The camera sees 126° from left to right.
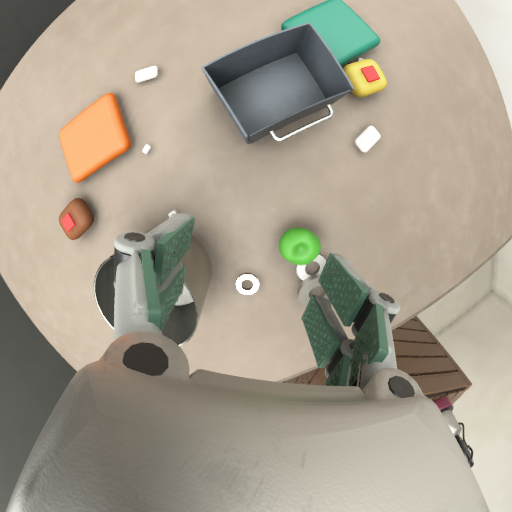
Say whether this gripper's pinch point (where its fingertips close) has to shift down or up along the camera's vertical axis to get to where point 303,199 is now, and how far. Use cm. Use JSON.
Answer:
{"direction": "up", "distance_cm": 10.0}

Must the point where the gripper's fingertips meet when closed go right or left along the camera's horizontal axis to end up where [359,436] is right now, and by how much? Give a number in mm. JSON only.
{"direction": "right", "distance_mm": 18}

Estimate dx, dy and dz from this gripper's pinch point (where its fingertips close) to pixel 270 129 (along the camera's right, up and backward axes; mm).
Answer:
(18, 164, -117)

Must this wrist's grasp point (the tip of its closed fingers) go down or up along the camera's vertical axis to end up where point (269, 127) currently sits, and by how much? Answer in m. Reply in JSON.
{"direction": "up", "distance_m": 0.153}

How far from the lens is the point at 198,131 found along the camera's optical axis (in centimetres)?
29.6

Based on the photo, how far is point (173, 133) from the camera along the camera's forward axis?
0.968 feet

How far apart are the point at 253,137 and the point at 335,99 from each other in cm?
11.2

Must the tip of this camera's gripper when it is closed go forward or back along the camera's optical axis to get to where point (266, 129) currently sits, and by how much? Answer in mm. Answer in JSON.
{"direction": "forward", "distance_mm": 99}

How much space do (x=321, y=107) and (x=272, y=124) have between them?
93 millimetres

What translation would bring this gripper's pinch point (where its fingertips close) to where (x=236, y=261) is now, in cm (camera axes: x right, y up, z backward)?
(-3.0, 0.6, -24.6)

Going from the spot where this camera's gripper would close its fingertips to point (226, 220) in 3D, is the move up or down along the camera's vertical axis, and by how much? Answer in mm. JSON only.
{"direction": "up", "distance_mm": 69}

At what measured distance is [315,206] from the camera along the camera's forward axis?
1.123 ft

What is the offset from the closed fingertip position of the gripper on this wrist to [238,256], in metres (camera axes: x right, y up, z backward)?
(-0.027, 0.014, -0.243)

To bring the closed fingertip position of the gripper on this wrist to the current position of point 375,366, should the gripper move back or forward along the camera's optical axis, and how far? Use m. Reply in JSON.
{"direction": "back", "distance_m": 0.072}

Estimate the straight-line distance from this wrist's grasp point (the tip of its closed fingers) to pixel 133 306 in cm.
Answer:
8.3

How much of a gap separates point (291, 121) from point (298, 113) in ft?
0.176

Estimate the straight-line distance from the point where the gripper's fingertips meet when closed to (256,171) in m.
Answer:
0.237

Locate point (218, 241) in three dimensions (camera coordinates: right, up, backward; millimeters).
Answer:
(-59, 23, -361)

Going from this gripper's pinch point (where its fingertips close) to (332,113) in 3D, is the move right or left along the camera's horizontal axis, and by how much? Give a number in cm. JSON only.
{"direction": "right", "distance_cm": 9.2}

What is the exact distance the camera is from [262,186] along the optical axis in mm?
330
